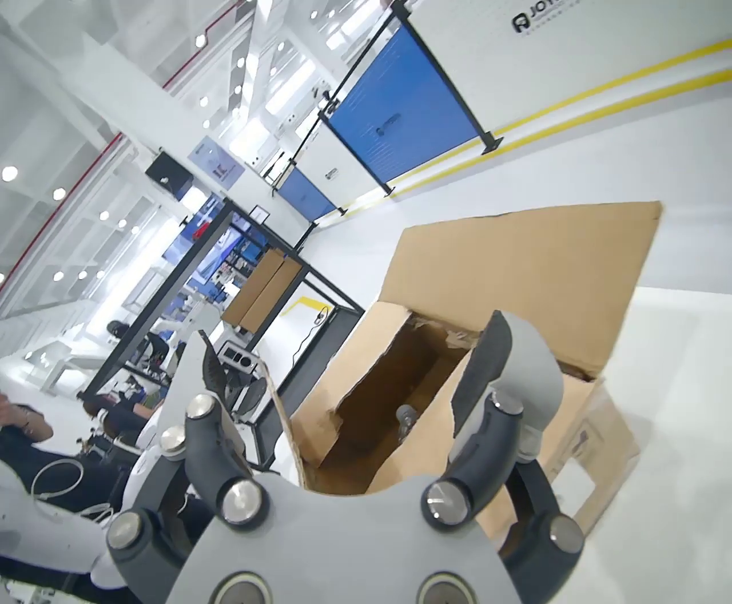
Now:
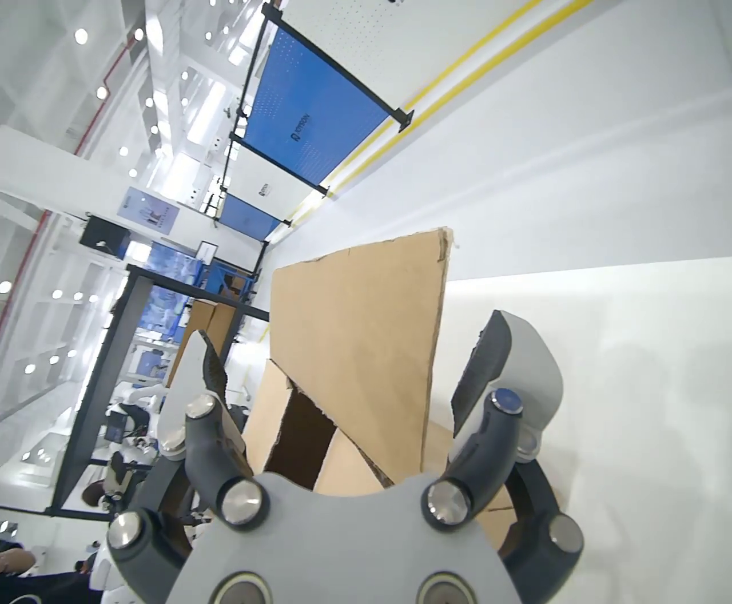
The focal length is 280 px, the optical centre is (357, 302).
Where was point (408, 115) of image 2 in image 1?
[496, 141]
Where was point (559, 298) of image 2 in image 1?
[658, 310]
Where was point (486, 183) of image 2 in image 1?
hidden
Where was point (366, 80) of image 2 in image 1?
[463, 99]
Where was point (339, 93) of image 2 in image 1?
[433, 104]
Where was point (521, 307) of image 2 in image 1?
hidden
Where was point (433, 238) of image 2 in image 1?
[651, 209]
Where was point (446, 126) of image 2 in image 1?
[527, 161]
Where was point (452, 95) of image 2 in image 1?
[541, 135]
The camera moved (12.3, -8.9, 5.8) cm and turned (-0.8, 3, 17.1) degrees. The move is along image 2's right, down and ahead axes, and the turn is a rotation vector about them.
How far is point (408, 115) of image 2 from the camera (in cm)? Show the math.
Same point in image 1: (496, 141)
Lens distortion: too large to triangulate
Depth ≈ 194.3 cm
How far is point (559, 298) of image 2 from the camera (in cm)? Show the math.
Same point in image 1: (658, 310)
Lens distortion: too large to triangulate
Depth ≈ 24.1 cm
